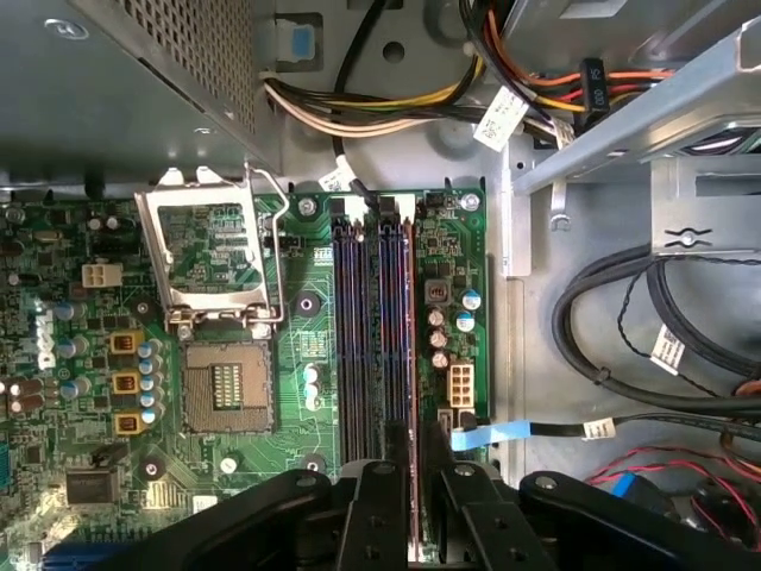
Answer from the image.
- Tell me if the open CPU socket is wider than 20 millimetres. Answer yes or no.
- yes
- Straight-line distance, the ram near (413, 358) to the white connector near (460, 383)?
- about 25 millimetres
